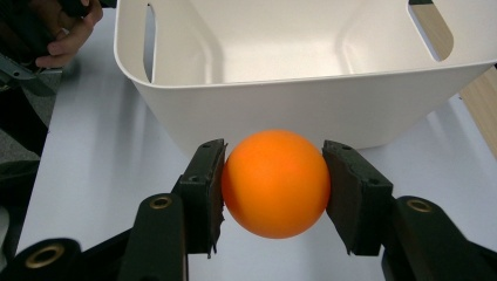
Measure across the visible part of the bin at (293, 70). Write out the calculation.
Real size ≈ 21.8 cm
Edges: (128, 77), (476, 77)
Size in pixels = 476 - 128 = 348 px
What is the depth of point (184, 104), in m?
0.159
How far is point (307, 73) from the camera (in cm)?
32.8
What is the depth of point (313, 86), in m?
0.150
